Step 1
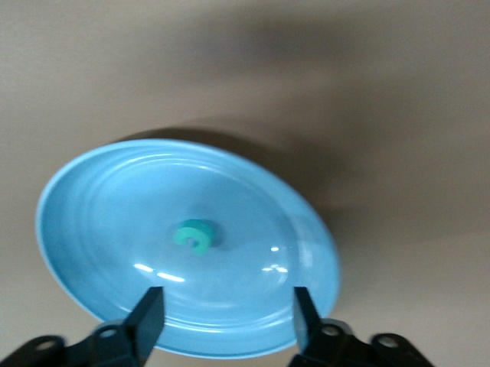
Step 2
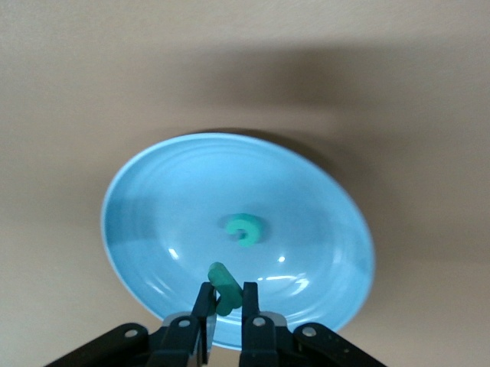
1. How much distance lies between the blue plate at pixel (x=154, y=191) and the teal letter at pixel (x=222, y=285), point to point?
Around 10.4 cm, point to point.
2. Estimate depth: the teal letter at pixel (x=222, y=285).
About 14.5 cm.
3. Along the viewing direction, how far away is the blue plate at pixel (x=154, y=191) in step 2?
Roughly 22.0 cm from the viewpoint.
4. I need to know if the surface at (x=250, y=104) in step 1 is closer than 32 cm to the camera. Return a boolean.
True
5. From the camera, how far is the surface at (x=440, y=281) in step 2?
Maybe 21.7 cm.
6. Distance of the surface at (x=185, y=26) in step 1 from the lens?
About 13.9 cm.
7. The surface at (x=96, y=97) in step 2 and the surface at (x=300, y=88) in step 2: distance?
approx 13.6 cm
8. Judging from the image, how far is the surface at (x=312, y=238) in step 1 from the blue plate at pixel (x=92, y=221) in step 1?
Somewhere around 14.9 cm.
